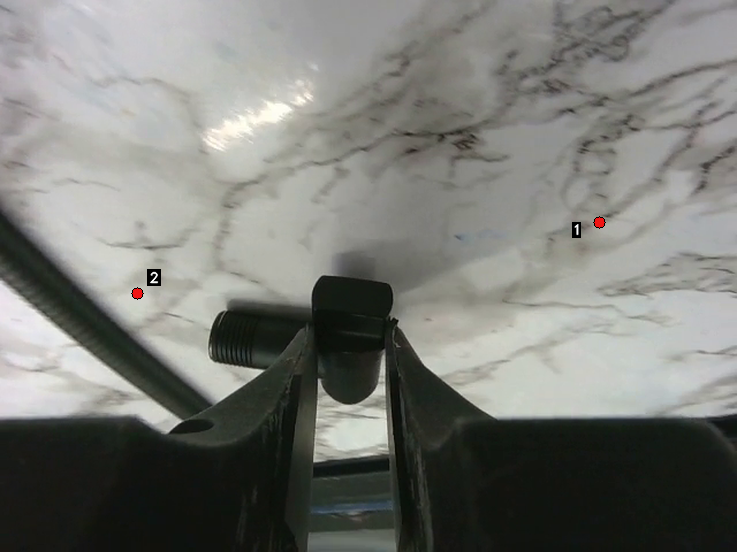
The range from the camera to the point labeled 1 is 132 mm.
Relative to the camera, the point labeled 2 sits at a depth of 172 mm.
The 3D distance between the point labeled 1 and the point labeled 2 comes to 163 mm.
